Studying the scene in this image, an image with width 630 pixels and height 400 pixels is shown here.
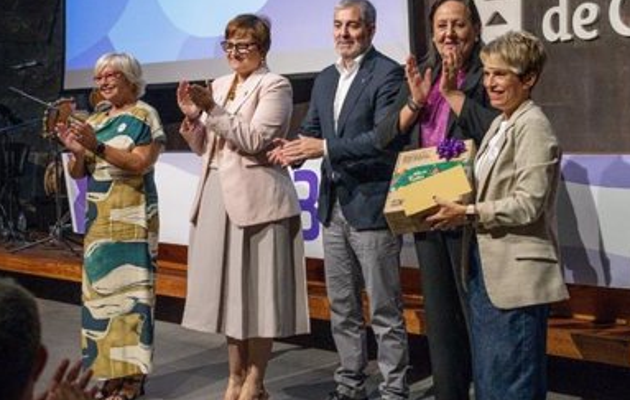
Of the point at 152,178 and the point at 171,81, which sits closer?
the point at 152,178

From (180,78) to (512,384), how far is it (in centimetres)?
413

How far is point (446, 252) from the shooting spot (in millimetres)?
3721

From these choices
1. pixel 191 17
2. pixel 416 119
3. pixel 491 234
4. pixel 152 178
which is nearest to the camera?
pixel 491 234

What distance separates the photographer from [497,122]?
10.5 ft

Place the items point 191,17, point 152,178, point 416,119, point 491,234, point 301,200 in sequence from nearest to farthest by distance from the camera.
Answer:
point 491,234
point 416,119
point 152,178
point 301,200
point 191,17

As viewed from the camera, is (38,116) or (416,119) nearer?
(416,119)

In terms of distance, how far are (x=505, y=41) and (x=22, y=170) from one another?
621cm

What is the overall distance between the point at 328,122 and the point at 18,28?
218 inches

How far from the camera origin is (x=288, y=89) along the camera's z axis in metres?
4.24

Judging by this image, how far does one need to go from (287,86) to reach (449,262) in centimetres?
96

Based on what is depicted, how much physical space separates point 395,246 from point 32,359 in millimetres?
2376

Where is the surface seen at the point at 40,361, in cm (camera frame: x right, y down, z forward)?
(-42, 25, 182)

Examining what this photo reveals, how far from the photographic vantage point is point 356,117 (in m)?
4.08

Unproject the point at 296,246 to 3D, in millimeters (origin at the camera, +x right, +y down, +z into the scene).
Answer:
(-66, 169, 4362)

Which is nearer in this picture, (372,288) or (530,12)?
(372,288)

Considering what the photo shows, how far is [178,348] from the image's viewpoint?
5.84 metres

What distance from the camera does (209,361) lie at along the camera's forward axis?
18.1 ft

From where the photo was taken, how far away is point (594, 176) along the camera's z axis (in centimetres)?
451

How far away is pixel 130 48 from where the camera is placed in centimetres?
723

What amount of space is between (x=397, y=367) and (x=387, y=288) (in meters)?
0.27

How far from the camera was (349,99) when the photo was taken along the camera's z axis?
4.11 metres

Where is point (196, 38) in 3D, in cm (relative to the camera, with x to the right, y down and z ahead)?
(-67, -91, 670)
